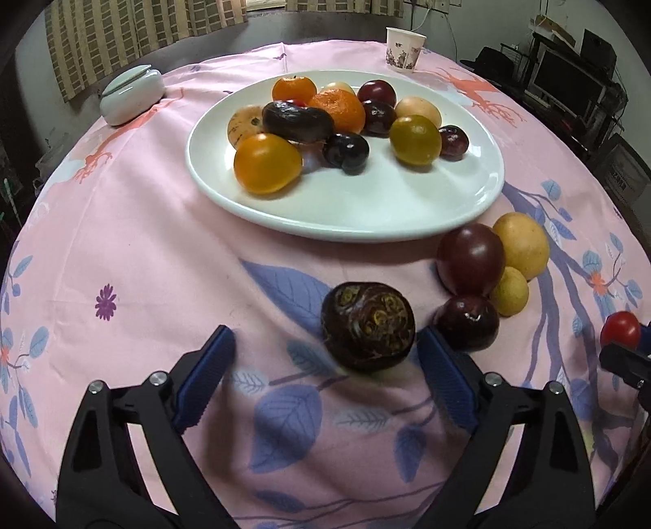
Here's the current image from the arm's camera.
Would you say the point at 420,323 or the point at 294,151 is farther from the camera? Answer in JSON.
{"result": "point at 294,151"}
Would you say the point at 321,283 or the point at 197,396 is farther from the camera? Answer in JSON.
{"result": "point at 321,283"}
Would you say the point at 268,202 or the point at 457,307 is farther from the camera? Answer in JSON.
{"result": "point at 268,202"}
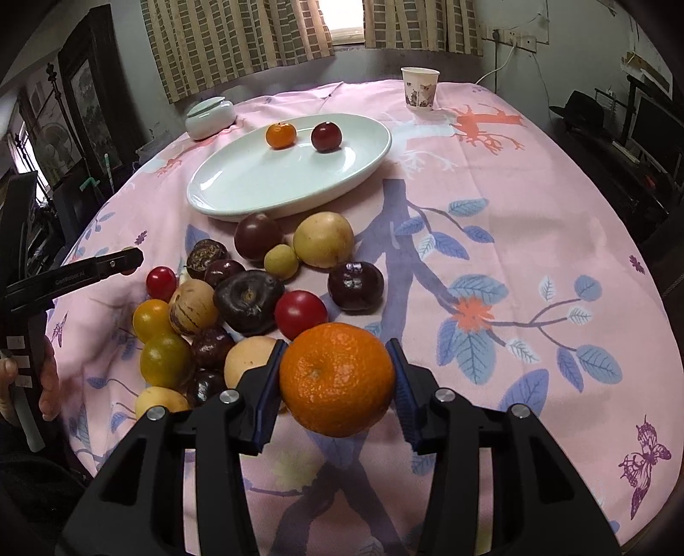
Would you say the point at 153,352 or the point at 487,282 is farther from the camera? Answer in JSON.
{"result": "point at 487,282"}
Would you say the point at 529,244 or the point at 210,391 is farther from the camera? Answer in JSON.
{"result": "point at 529,244"}
Would you say the point at 279,320 or the point at 219,173 is farther from the camera? Answer in JSON.
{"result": "point at 219,173"}
